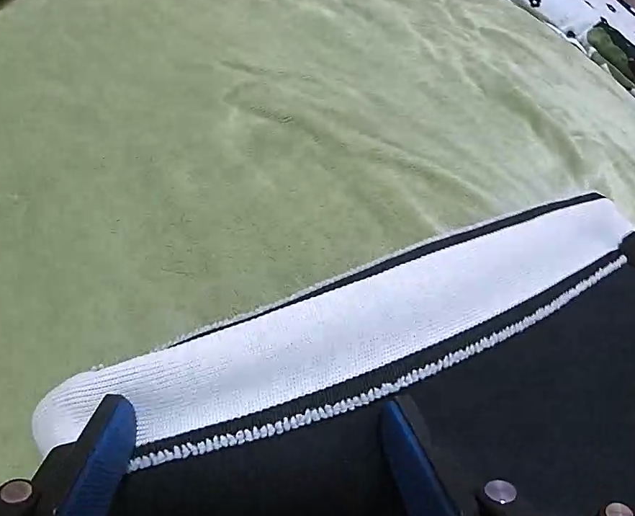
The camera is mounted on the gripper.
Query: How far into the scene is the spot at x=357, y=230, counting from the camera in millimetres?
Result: 224 mm
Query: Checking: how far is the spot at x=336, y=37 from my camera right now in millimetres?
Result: 373 mm
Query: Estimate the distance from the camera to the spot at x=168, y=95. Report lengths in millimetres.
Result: 264 mm
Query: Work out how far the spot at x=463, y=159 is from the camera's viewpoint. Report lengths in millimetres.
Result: 290 mm
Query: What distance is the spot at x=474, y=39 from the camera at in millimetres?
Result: 463 mm
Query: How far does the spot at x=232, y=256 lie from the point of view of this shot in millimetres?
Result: 195 mm
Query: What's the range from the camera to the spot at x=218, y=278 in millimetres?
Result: 187 mm
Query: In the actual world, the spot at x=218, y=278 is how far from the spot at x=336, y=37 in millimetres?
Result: 289 mm
